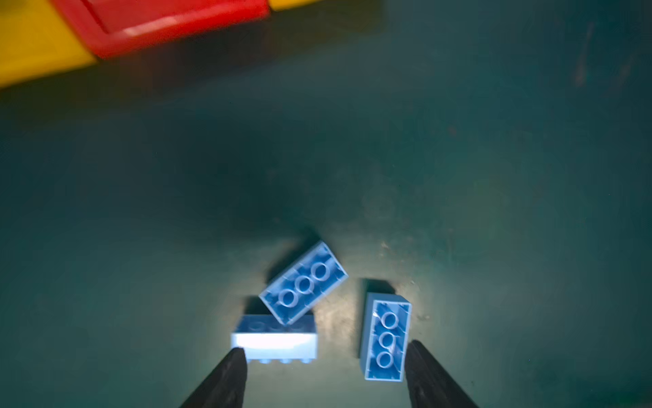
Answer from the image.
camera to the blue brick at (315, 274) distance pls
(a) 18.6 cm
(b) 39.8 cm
a
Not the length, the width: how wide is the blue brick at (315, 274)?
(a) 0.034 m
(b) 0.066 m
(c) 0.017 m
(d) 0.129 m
a
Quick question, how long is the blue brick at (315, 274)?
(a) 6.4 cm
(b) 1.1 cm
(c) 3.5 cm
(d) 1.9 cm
a
